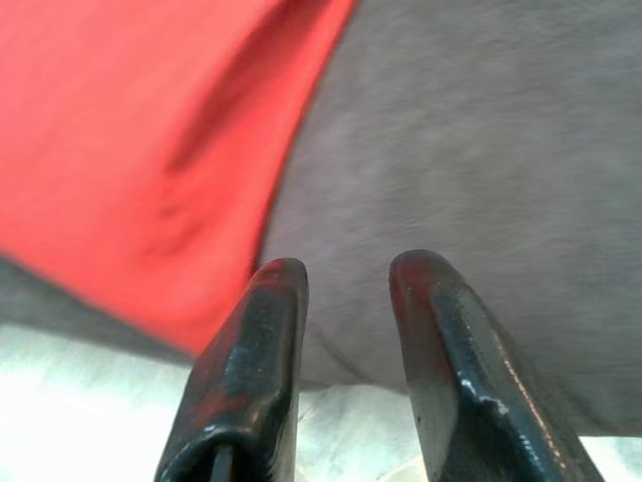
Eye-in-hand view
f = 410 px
- What's the z-distance of the point at (303, 145) from the camera?
- ~21.3 centimetres.
- distance camera the point at (566, 166)
- ~14.4 centimetres.
- I want the one farther from the camera, the point at (523, 213) or the point at (301, 36).
- The point at (301, 36).
- How far from the camera would you say the point at (39, 132) is?
- ~23.4 centimetres.
- Find the distance between the point at (528, 23) and the camera.
- ~18.1 centimetres.
- Work out how far the point at (408, 367) is from the camera's viewpoint.
- ~8.7 centimetres.
